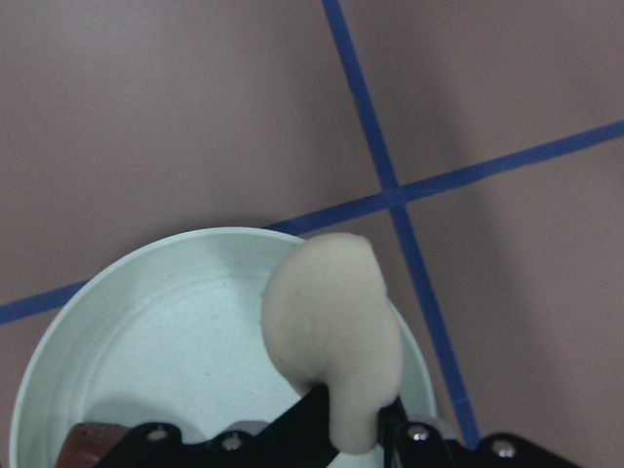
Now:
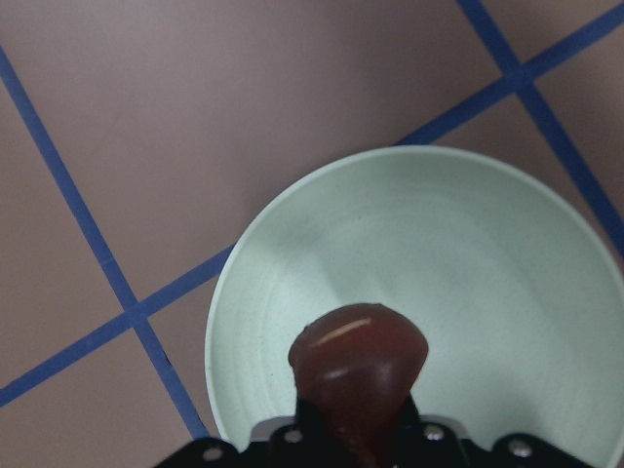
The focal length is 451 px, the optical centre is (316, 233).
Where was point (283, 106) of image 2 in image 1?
[180, 159]
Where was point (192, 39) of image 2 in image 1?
[109, 69]
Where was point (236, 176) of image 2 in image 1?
[113, 213]
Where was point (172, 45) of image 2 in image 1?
[86, 68]
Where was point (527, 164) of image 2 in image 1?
[384, 274]
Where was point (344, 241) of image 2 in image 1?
[203, 303]
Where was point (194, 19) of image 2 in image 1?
[117, 51]
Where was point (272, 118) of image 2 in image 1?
[166, 167]
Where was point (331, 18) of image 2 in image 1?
[247, 94]
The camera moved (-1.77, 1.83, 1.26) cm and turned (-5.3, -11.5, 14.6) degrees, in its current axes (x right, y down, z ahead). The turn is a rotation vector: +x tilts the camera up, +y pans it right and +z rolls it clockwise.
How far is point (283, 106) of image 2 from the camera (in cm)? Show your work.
In image 1: (180, 159)
Lens distortion: small
With the camera's turn undone = (180, 159) rotated by (5.3, 11.5, -14.6) degrees = (253, 145)
Parallax in y = 145 - 106 = 39 px
Pixels from centre = 145 - 233 = -88 px
Depth = (focal length * move down - pixels from centre * move ahead) / parallax = (451 * 1.83 - (-88) * 1.26) / 39 = (825.33 - (-110.88)) / 39 = 936.21 / 39 = 24.0 cm
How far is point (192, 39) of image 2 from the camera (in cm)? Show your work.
In image 1: (109, 69)
Lens distortion: small
With the camera's turn undone = (109, 69) rotated by (5.3, 11.5, -14.6) degrees = (168, 80)
Parallax in y = 80 - 39 = 41 px
Pixels from centre = 80 - 233 = -153 px
Depth = (focal length * move down - pixels from centre * move ahead) / parallax = (451 * 1.83 - (-153) * 1.26) / 41 = (825.33 - (-192.78)) / 41 = 1018.11 / 41 = 24.8 cm
